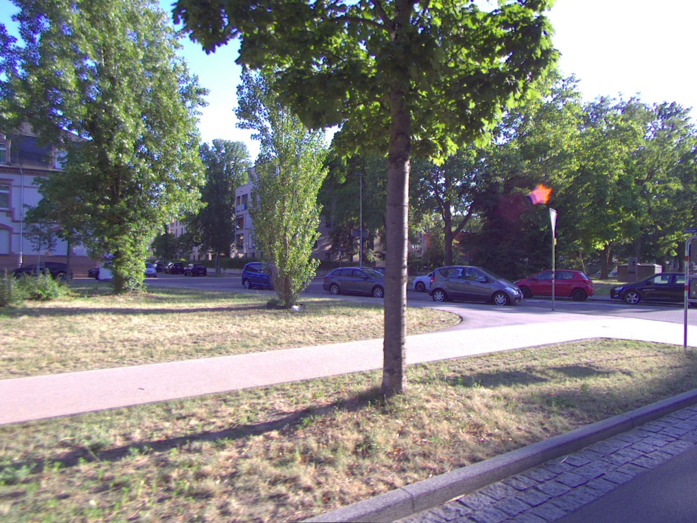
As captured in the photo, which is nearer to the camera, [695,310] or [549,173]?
[695,310]

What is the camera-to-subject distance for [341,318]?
1033 cm

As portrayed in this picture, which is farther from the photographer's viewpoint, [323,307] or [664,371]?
[323,307]

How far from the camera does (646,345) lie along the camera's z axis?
8854mm

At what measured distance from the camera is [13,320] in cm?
832

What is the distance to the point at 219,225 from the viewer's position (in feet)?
166

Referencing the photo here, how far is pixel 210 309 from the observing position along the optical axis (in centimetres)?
1093

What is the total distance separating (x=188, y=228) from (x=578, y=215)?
6293 cm

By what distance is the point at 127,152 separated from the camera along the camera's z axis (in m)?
13.4

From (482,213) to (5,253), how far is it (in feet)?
131

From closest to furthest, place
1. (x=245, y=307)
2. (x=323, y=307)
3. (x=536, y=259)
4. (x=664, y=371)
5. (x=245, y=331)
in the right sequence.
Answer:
1. (x=664, y=371)
2. (x=245, y=331)
3. (x=245, y=307)
4. (x=323, y=307)
5. (x=536, y=259)

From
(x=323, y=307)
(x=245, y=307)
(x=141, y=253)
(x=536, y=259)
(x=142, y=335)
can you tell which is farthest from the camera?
(x=536, y=259)

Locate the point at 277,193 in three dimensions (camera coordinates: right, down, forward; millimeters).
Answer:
(-2079, -1897, 12438)

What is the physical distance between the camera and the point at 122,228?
14.2m

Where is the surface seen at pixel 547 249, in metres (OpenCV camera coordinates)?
(13.81, -0.78, 30.33)

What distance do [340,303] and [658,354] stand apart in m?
8.02

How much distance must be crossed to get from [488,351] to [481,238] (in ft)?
81.3

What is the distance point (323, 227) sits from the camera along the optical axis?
6002cm

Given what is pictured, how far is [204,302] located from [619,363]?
10.8 m

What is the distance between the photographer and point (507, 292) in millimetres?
17417

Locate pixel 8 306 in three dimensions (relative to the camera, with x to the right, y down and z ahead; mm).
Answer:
(-7950, 1004, 9768)

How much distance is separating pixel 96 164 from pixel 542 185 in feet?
87.3

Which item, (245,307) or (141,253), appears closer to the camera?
(245,307)
